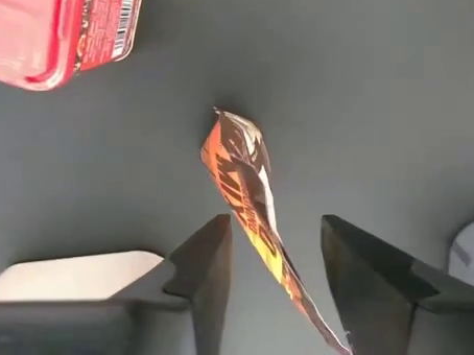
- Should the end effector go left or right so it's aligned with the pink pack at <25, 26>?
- Left for the pink pack at <25, 26>.
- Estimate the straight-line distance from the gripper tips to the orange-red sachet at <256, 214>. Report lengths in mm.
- I estimate 16 mm.
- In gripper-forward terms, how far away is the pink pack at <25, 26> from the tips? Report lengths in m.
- Approx. 0.010 m.
